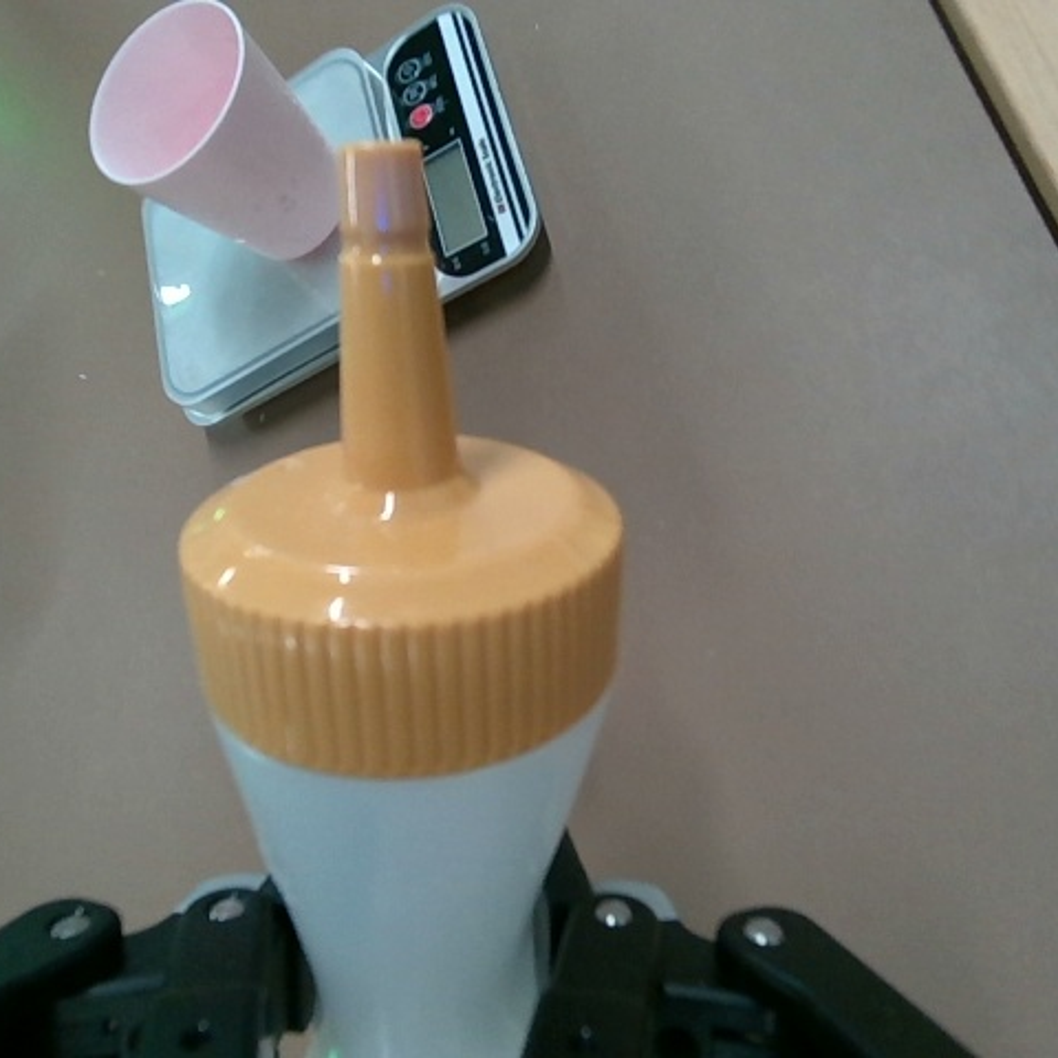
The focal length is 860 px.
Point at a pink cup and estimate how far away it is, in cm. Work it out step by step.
Location: (230, 122)
Edge pixels: (188, 214), (265, 56)
Apparent size = √((265 − 188)² + (214 − 56)²) = 176 px
Real size ≈ 6.4 cm
Depth = focal length × real size / apparent size = 860 × 6.4 / 176 = 31.3 cm
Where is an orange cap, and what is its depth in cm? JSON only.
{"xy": [402, 589], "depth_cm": 8.2}
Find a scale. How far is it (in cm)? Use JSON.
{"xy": [245, 320], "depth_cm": 39.5}
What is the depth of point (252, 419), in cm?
43.3
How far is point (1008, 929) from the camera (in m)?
0.251
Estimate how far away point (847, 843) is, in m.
0.275
